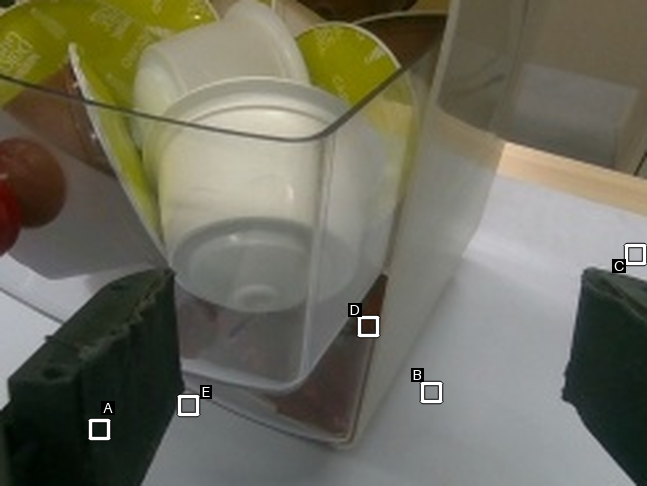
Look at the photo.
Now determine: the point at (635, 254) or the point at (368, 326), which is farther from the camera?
The point at (635, 254).
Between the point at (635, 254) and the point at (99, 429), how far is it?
About 34.4 centimetres.
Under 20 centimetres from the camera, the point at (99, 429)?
Yes.
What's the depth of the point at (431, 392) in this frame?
About 24.8 centimetres.
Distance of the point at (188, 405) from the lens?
About 23.3 centimetres.
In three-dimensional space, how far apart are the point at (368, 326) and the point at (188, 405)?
About 10.8 centimetres.
